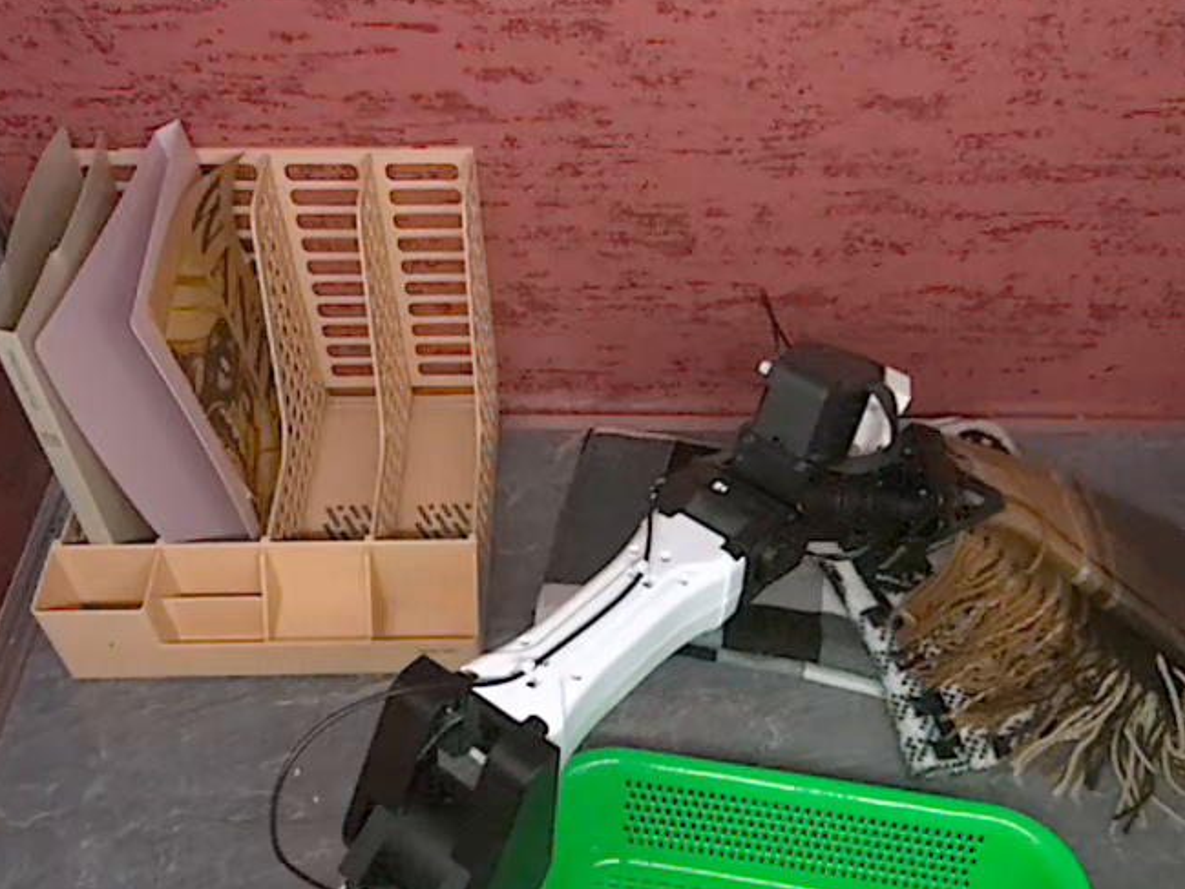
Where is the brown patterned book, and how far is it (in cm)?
(232, 309), 106.2 cm
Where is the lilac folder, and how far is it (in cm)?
(106, 382), 92.2 cm
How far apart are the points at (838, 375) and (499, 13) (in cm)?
39.9
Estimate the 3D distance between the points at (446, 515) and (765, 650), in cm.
31.1
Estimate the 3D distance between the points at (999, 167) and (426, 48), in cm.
45.9
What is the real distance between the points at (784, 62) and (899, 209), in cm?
16.8
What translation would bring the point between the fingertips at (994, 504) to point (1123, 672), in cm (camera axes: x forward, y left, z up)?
2.0, -9.9, -12.1
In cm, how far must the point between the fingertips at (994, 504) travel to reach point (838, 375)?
21.7
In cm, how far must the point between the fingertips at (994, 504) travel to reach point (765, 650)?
21.9
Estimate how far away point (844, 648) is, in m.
1.05
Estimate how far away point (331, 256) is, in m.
1.12
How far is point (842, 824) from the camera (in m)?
0.90
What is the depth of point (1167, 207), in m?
1.08
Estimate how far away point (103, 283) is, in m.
0.93
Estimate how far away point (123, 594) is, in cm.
101.3
